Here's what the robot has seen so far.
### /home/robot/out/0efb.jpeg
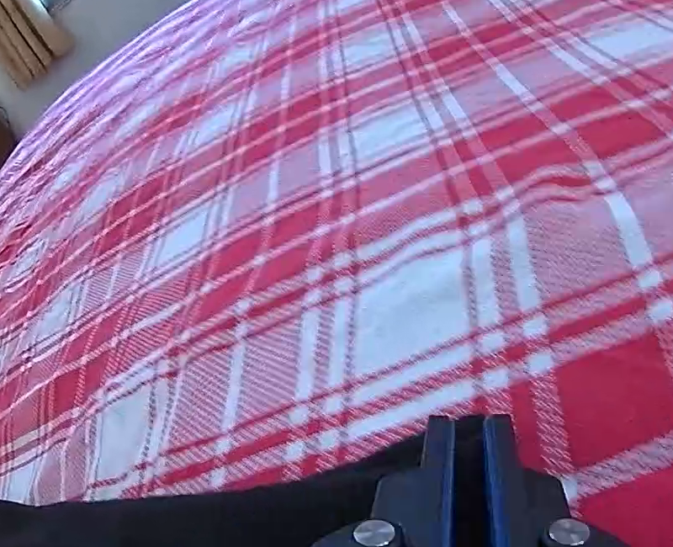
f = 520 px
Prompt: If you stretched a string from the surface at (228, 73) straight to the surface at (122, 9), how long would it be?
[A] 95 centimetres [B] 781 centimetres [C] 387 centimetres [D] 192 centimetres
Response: [D] 192 centimetres

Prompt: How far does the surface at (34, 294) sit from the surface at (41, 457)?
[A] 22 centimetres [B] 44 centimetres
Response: [A] 22 centimetres

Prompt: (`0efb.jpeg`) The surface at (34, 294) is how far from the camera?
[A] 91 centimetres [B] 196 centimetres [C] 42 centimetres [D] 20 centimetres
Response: [C] 42 centimetres

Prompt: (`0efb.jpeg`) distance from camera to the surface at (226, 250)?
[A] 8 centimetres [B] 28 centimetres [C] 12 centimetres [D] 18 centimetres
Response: [B] 28 centimetres

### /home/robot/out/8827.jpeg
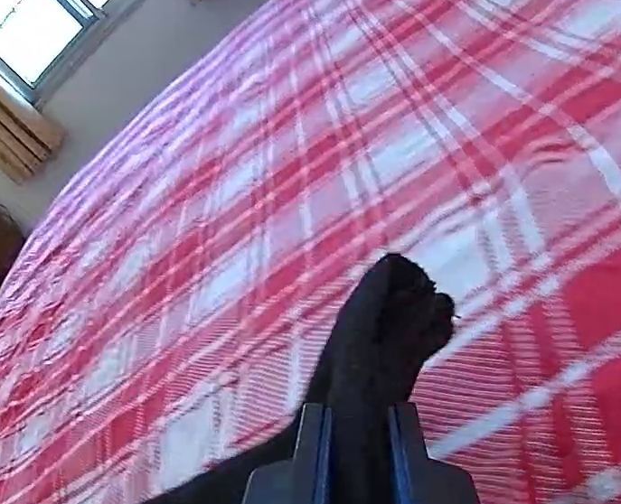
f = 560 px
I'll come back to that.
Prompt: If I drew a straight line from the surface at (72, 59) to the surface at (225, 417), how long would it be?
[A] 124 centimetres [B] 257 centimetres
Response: [B] 257 centimetres

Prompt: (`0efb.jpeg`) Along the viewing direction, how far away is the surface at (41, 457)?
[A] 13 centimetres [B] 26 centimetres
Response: [B] 26 centimetres

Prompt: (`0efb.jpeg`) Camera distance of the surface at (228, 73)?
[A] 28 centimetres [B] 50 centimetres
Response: [B] 50 centimetres

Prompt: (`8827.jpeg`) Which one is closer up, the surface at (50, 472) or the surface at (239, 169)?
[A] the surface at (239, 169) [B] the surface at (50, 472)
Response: [B] the surface at (50, 472)

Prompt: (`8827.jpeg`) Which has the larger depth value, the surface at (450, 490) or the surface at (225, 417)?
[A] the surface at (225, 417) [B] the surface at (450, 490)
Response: [A] the surface at (225, 417)

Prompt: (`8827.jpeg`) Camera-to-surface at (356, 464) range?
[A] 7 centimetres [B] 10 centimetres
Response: [B] 10 centimetres

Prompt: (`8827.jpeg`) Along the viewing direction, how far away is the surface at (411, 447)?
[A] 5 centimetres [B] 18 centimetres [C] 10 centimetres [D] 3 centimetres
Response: [C] 10 centimetres

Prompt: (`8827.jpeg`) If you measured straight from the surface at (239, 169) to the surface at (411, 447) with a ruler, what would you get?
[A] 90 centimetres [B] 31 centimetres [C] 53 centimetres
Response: [C] 53 centimetres

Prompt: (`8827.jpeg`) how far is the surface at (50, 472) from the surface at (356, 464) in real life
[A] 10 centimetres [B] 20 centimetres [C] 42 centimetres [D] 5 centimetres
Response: [C] 42 centimetres

